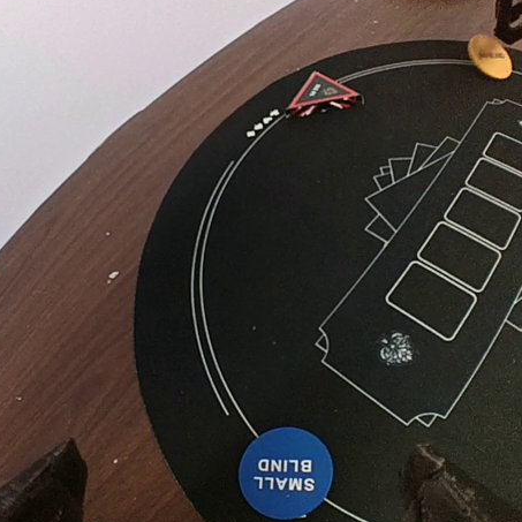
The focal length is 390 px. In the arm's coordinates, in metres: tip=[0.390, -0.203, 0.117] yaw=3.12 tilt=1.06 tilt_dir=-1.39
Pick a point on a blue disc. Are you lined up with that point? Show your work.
Blue disc: at (286, 471)
Spot straight below the gripper: (309, 486)
Offset right in the picture ≈ -0.012 m
Offset up in the picture ≈ 0.008 m
Picture right, in the arm's axes = (cos(yaw), sin(yaw)) = (cos(3.12), sin(3.12)) = (-1.000, 0.022)
Picture up, in the arm's axes = (-sin(yaw), cos(yaw)) = (-0.022, -1.000)
Move = offset right * picture right + offset up * picture up = -0.012 * (-1.000, 0.022) + 0.008 * (-0.022, -1.000) = (0.012, -0.008) m
New position = tip + move = (0.390, -0.203) + (0.012, -0.008) = (0.402, -0.211) m
Distance to move = sqrt(0.012^2 + (-0.008)^2) = 0.014 m
Lined up (within 0.02 m)? 0.014 < 0.02, so yes
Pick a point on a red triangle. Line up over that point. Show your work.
Red triangle: at (316, 91)
Spot straight below the gripper: (309, 486)
Offset right in the picture ≈ 0.038 m
Offset up in the picture ≈ 0.303 m
Picture right, in the arm's axes = (cos(yaw), sin(yaw)) = (cos(3.12), sin(3.12)) = (-1.000, 0.022)
Picture up, in the arm's axes = (-sin(yaw), cos(yaw)) = (-0.022, -1.000)
Move = offset right * picture right + offset up * picture up = 0.038 * (-1.000, 0.022) + 0.303 * (-0.022, -1.000) = (-0.045, -0.302) m
New position = tip + move = (0.390, -0.203) + (-0.045, -0.302) = (0.345, -0.505) m
Distance to move = sqrt((-0.045)^2 + (-0.302)^2) = 0.305 m
Lined up before the move (within 0.02 m)? 0.305 >= 0.02, so no
